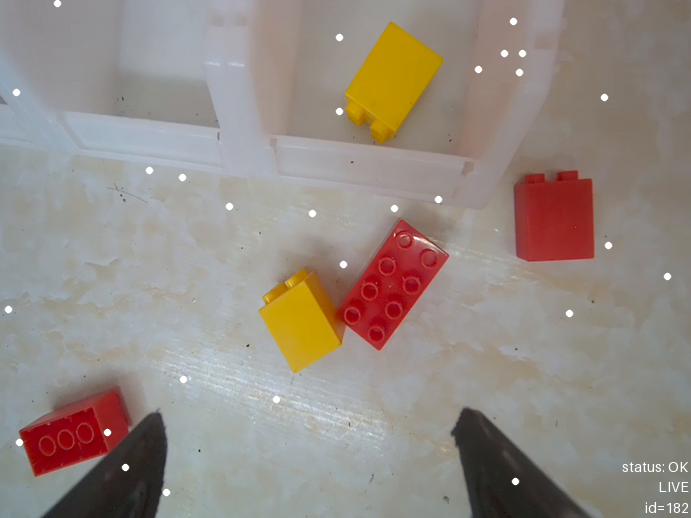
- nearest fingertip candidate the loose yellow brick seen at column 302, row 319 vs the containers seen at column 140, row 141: The loose yellow brick.
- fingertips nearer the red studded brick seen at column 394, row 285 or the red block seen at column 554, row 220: The red studded brick.
